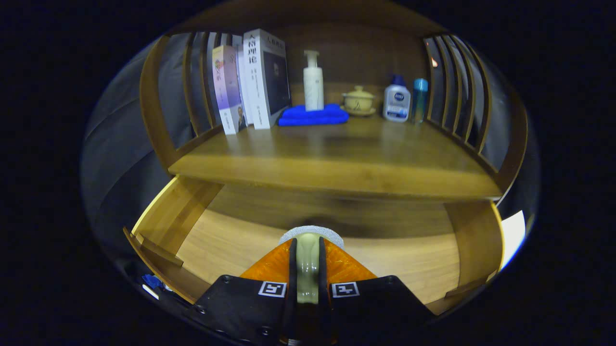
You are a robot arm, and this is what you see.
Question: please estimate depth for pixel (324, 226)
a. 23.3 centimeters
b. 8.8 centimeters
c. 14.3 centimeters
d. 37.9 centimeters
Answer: a. 23.3 centimeters

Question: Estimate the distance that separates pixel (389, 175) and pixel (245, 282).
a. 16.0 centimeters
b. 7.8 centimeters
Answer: a. 16.0 centimeters

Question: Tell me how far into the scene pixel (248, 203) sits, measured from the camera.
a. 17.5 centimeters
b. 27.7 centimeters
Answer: b. 27.7 centimeters

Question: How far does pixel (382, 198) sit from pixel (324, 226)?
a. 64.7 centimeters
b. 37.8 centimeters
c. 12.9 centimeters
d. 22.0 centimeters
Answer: c. 12.9 centimeters

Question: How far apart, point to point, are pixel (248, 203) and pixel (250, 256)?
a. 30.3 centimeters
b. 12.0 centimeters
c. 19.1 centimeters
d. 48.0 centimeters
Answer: b. 12.0 centimeters

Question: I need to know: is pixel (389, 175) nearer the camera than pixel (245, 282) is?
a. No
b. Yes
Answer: a. No

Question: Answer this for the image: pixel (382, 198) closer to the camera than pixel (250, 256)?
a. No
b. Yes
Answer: b. Yes

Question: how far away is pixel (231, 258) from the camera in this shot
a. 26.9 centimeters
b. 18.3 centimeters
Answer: b. 18.3 centimeters

